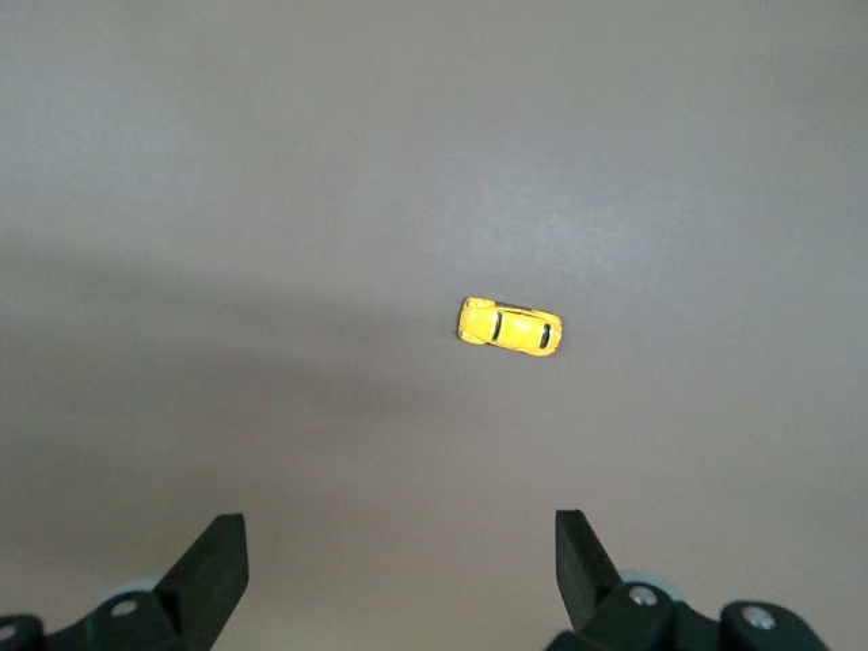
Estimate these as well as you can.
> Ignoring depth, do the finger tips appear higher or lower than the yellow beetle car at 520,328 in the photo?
lower
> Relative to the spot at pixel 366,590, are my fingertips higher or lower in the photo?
higher
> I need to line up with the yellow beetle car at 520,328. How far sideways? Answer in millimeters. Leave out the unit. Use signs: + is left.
-96
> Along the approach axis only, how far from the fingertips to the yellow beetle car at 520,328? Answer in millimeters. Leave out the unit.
359
